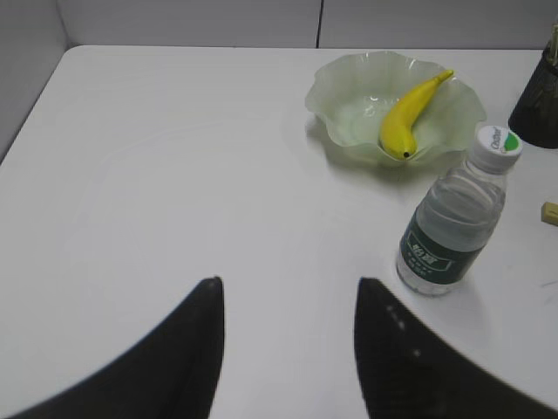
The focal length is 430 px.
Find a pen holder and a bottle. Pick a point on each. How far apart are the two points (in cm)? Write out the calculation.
Pen holder: at (534, 120), depth ≈ 54.5 cm
Bottle: at (452, 224), depth ≈ 32.9 cm
Gap across the image ≈ 22.2 cm
Depth gap = 54.5 - 32.9 = 21.6 cm
Straight-line distance = √(gap across the image² + depth gap²) = √(22.2² + 21.6²) = 31.0 cm
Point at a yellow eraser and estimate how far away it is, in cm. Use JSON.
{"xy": [549, 211], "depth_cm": 46.5}
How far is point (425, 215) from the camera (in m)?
0.345
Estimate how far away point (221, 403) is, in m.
0.327
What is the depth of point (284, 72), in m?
0.651
